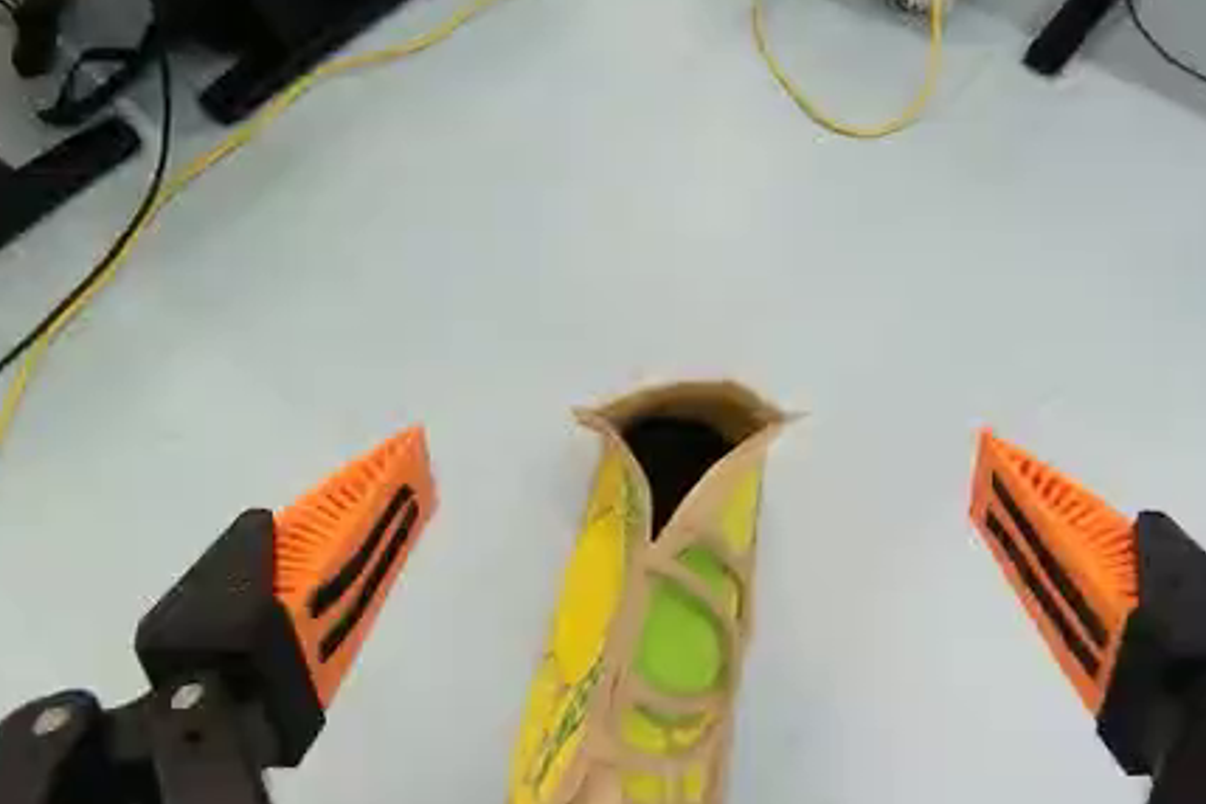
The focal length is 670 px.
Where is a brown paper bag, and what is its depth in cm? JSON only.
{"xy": [617, 774], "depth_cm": 50.8}
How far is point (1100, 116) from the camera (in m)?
1.141
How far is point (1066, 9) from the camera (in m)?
1.191
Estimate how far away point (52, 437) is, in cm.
92.6
